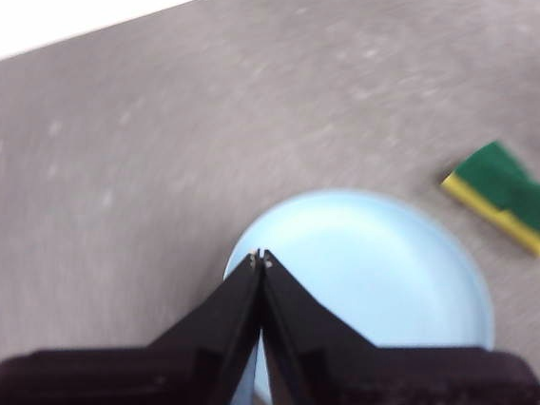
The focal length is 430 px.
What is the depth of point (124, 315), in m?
0.366
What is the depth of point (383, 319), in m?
0.348
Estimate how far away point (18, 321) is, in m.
0.367
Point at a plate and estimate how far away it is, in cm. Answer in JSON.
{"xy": [380, 281], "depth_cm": 37.0}
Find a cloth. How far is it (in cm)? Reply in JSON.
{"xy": [505, 196], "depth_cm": 40.4}
